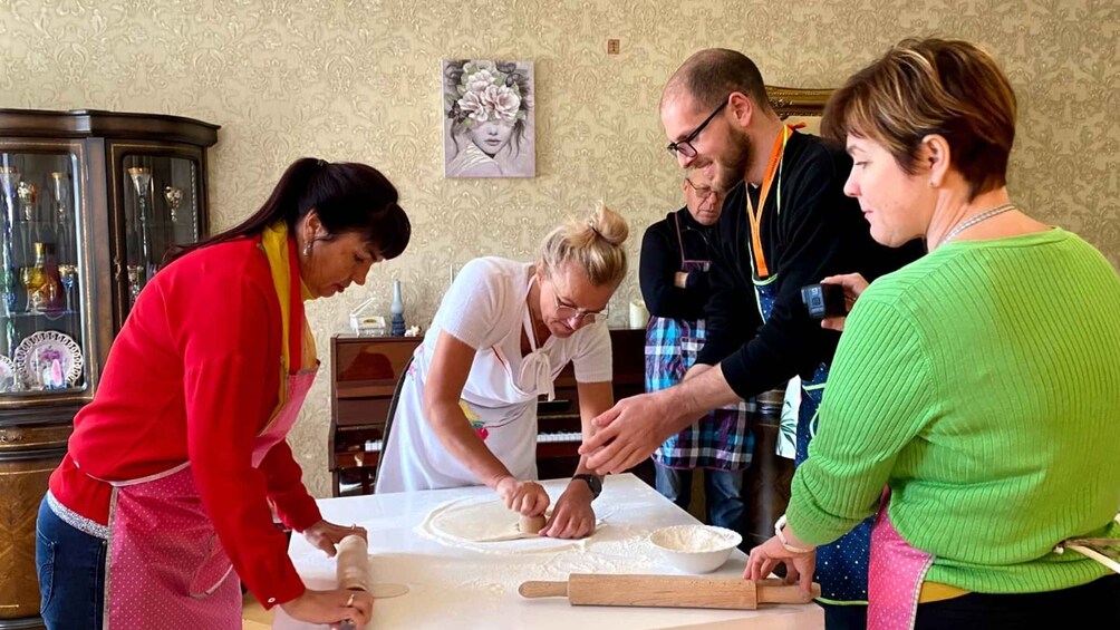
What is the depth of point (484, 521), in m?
1.745
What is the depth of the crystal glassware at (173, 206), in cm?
344.1
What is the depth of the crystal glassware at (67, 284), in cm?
327.0
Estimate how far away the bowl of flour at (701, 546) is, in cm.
156.1
